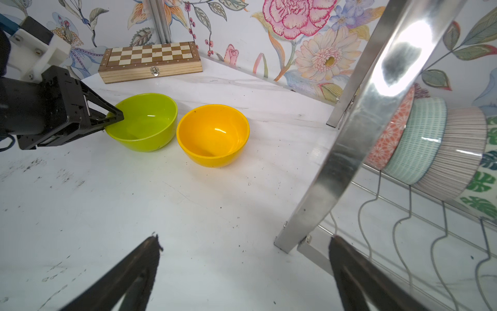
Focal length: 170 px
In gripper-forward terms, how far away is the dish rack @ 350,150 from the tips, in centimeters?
3 cm
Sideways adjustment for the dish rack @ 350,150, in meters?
Right by 0.07 m
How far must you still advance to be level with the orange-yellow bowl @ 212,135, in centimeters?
23 cm
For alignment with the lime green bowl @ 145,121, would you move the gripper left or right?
Left
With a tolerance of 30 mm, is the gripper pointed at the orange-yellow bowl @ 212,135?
No
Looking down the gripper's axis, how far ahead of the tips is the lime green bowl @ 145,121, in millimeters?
262 mm
